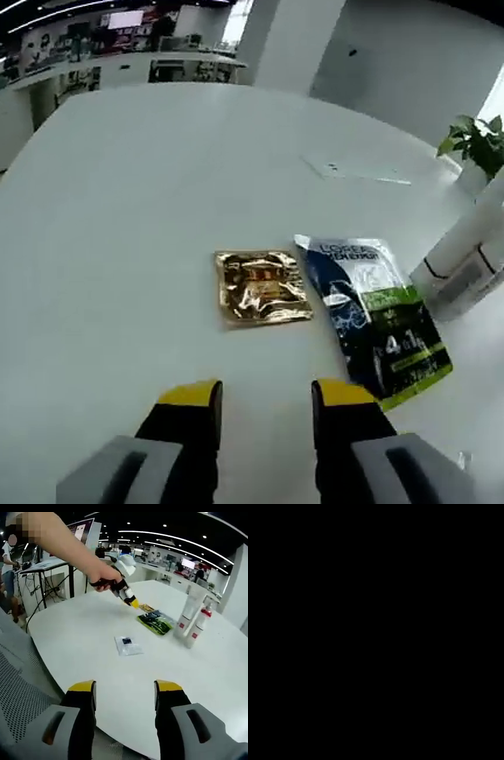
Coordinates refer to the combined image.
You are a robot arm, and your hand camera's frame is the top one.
**How far should the jaws open to grab the gold sachet at pixel (x=260, y=286), in centimeters?**
6.1 centimetres

**the gold sachet at pixel (x=260, y=286) or the flat white card at pixel (x=357, y=169) nearer to camera**
The gold sachet

**Tell me how far it is between the white table at pixel (x=101, y=241) and the flat white card at pixel (x=357, y=169). Use centimeters.**
37.8 centimetres

